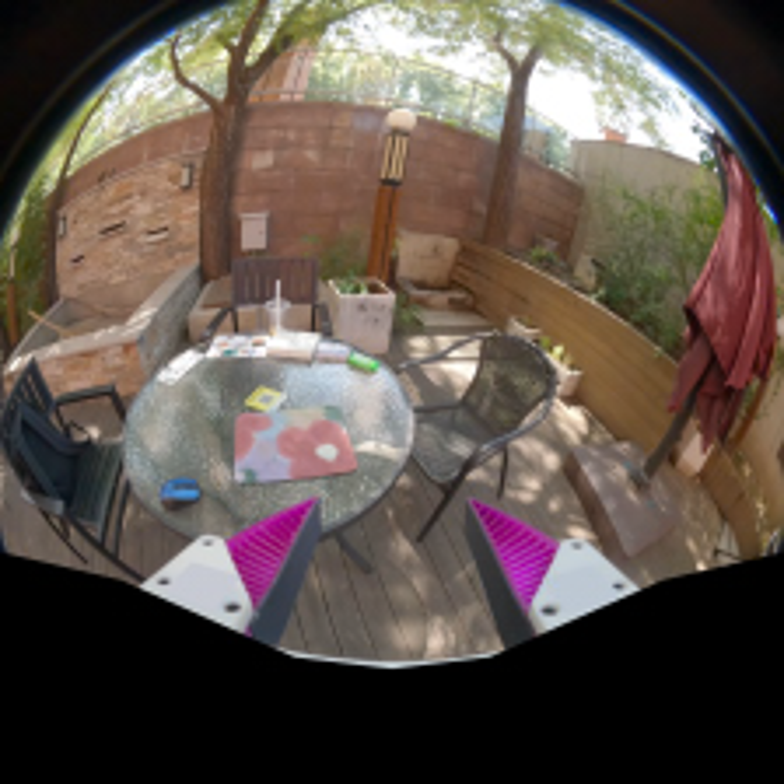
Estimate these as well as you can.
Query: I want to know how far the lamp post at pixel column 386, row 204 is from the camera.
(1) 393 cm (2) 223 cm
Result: 2
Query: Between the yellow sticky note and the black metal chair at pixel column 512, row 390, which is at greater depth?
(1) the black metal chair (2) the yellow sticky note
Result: 1
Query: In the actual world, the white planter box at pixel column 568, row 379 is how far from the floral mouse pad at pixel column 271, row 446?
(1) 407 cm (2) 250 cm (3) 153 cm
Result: 2
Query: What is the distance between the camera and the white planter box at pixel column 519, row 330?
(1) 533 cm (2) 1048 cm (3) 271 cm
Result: 3
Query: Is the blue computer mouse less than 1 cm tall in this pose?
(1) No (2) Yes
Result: 1
